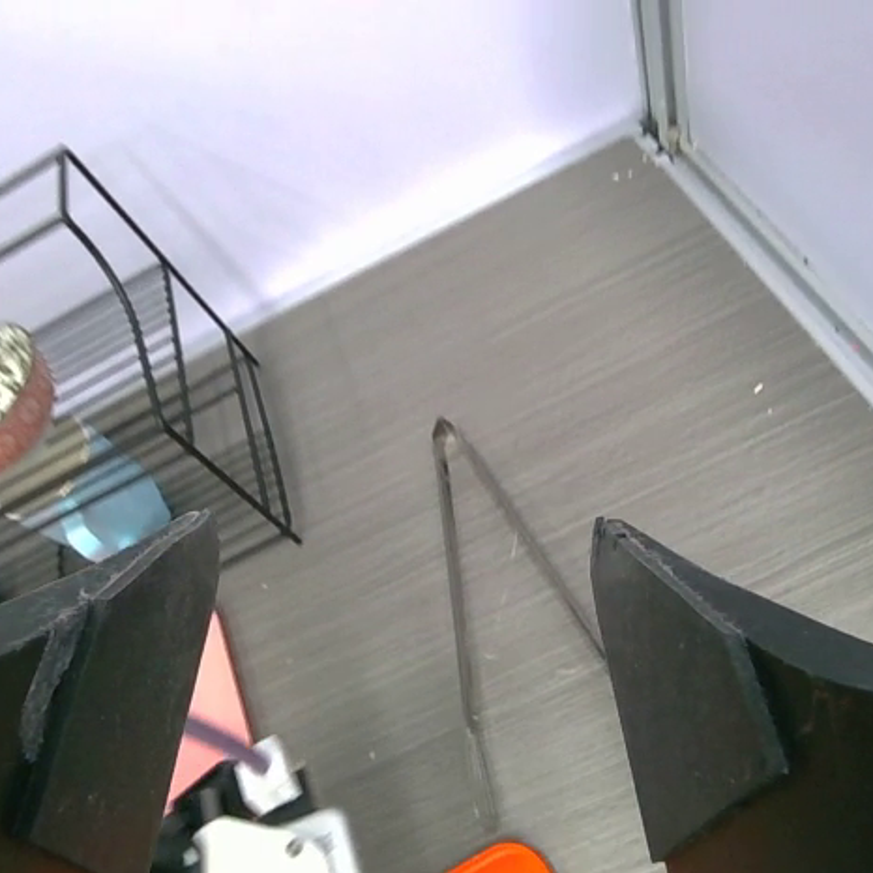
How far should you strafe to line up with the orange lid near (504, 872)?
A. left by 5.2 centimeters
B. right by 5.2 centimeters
B. right by 5.2 centimeters
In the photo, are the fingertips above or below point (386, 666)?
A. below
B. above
B. above
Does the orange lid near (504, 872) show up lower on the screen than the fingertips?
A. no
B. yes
B. yes
